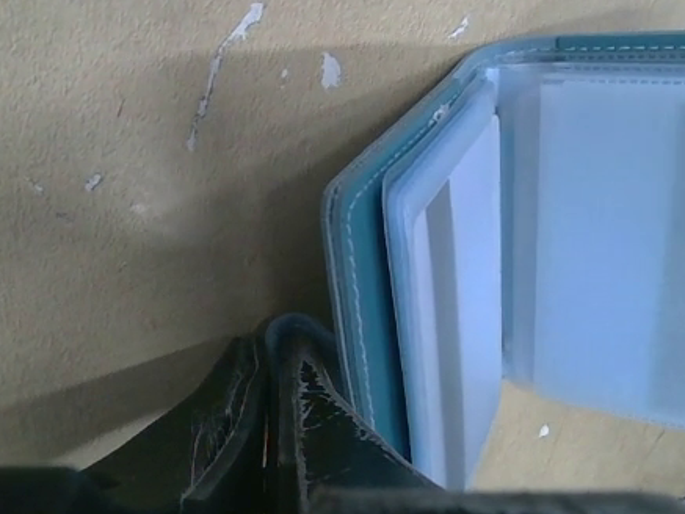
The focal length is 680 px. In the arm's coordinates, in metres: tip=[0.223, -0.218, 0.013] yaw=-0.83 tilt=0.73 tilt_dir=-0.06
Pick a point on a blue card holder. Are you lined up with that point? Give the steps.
Blue card holder: pixel (576, 220)
Spot straight below the gripper: (260, 339)
Error right in the image ≈ 0.068 m
Error up in the image ≈ 0.026 m
Image right, in the arm's axes = (cos(yaw), sin(yaw)) = (cos(-0.83), sin(-0.83)) = (0.675, -0.738)
Image up, in the arm's axes = (-sin(yaw), cos(yaw)) = (0.738, 0.675)
Move = error right × image right + error up × image up = 0.068 × (0.675, -0.738) + 0.026 × (0.738, 0.675) = (0.065, -0.033) m
Target = tip + move = (0.223, -0.218) + (0.065, -0.033) = (0.288, -0.251) m
Length of the move = √(0.065² + (-0.033)²) = 0.073 m
Lined up (within 0.02 m)? 0.073 ≥ 0.02, so no
